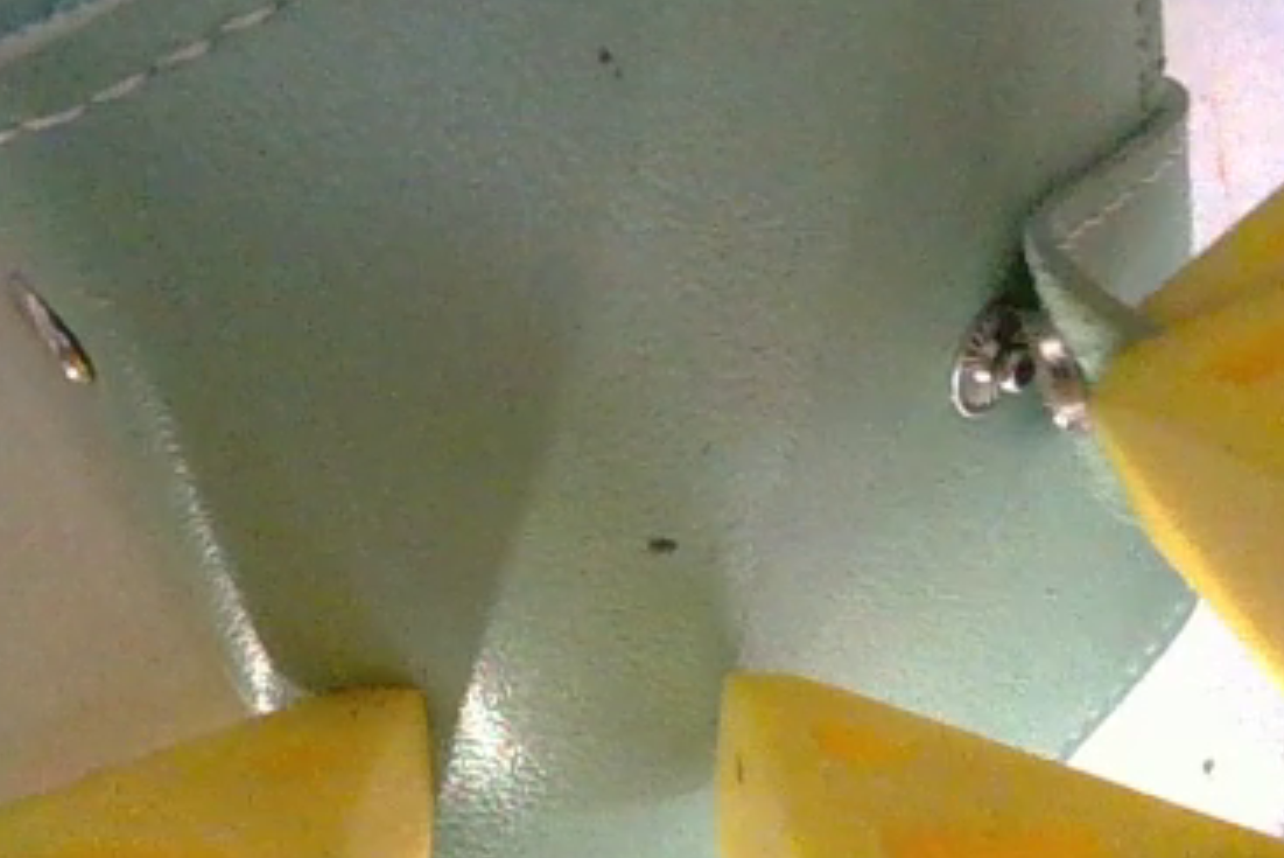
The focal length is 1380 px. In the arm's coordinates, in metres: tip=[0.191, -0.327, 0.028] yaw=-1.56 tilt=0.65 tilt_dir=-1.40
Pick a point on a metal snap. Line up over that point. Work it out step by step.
Metal snap: pixel (1012, 372)
Where the gripper would land: (563, 745)
Error right in the image ~ 0.034 m
Error up in the image ~ 0.021 m
Image right, in the arm's axes = (cos(yaw), sin(yaw)) = (cos(-1.56), sin(-1.56)) = (0.011, -1.000)
Image up, in the arm's axes = (-sin(yaw), cos(yaw)) = (1.000, 0.011)
Move = error right * image right + error up * image up = 0.034 * (0.011, -1.000) + 0.021 * (1.000, 0.011) = (0.021, -0.034) m
New position = tip + move = (0.191, -0.327) + (0.021, -0.034) = (0.212, -0.361) m
Distance to move = sqrt(0.021**2 + (-0.034)**2) = 0.040 m
Lined up to begin with (within 0.02 m)? 0.040 >= 0.02, so no
